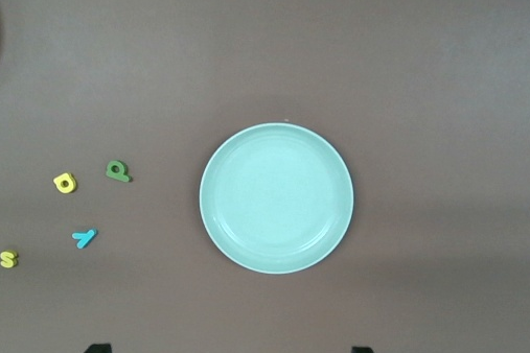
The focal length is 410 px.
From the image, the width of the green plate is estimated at 19.7 cm.
